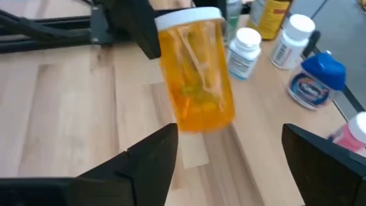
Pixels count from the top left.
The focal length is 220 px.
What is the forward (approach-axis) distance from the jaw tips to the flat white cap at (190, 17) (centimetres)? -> 2.8 cm
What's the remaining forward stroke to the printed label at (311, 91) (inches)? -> 9.1 in
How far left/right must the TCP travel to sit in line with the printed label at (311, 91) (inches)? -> right 5.8 in
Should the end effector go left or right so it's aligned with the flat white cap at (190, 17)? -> left
